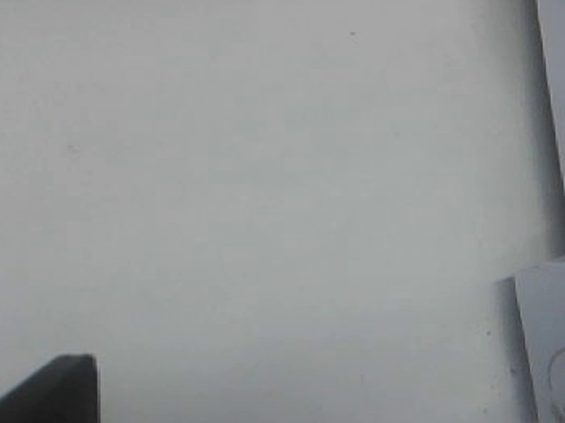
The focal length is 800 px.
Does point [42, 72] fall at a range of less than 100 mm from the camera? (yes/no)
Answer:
no
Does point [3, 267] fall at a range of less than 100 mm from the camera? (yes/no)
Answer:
no
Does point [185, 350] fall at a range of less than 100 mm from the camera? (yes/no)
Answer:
no
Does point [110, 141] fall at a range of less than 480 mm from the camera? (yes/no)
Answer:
yes
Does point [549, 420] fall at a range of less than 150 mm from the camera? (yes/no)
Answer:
no
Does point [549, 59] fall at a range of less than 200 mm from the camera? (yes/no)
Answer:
no
